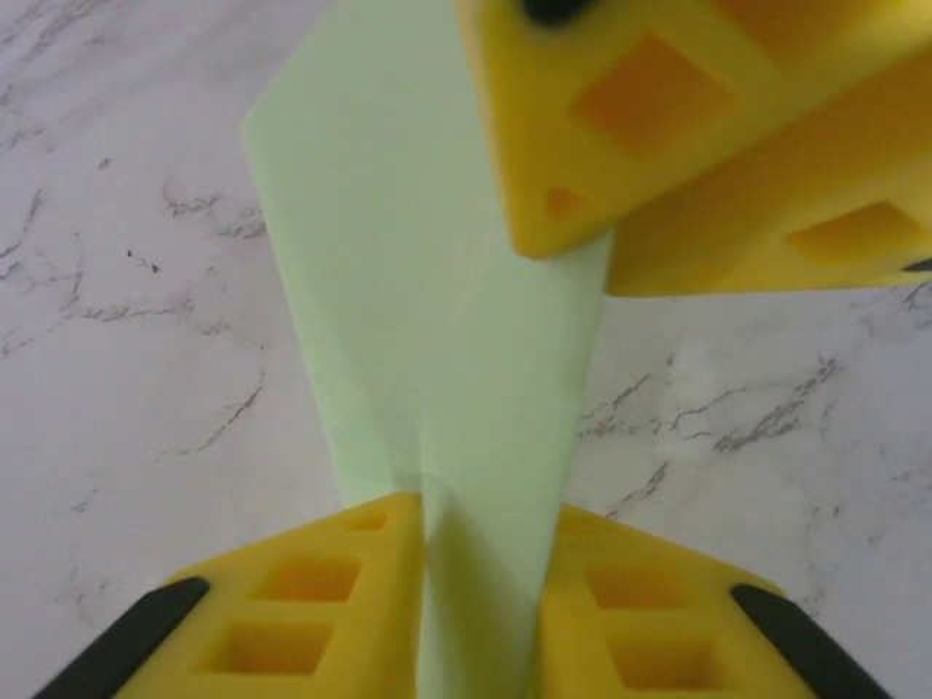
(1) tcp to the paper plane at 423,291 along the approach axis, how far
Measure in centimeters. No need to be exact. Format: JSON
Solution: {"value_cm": 3}
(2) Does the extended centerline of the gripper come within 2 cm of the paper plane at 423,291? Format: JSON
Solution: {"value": false}
